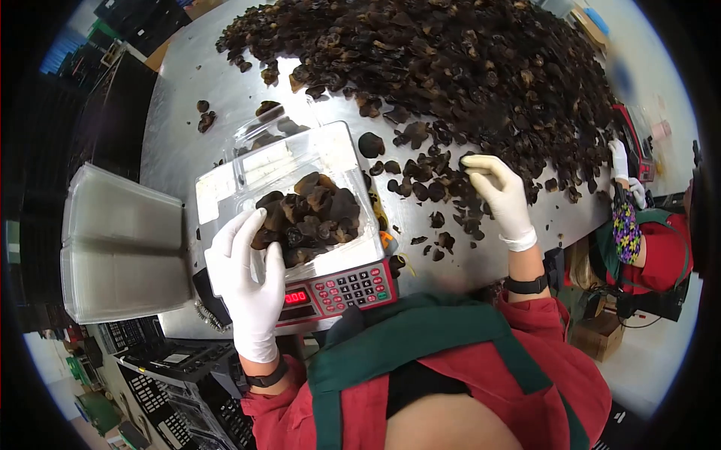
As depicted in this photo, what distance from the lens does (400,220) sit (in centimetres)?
42.4

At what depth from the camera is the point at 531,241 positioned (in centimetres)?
26.1

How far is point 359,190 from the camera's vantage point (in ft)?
1.056

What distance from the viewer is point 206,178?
345mm

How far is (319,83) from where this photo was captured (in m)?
0.440

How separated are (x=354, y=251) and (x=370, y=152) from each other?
215 mm

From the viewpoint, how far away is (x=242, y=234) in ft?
0.688

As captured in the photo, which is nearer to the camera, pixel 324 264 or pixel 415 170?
pixel 324 264

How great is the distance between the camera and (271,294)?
219 mm

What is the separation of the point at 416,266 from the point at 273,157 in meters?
0.315

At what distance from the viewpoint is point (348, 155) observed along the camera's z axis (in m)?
0.329

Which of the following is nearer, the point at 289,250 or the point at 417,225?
the point at 289,250

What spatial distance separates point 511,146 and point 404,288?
0.373m

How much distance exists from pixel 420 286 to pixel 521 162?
33.9 centimetres

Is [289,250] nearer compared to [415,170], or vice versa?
[289,250]

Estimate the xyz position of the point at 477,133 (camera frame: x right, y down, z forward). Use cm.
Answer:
(25.2, -18.2, 41.2)

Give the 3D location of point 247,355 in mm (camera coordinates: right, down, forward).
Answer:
(-132, 163, 221)

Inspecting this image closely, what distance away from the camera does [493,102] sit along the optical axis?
1.260ft

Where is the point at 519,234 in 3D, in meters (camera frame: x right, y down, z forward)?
(0.228, 0.020, 0.264)

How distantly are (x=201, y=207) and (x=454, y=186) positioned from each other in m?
0.475

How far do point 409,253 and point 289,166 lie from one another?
0.847ft
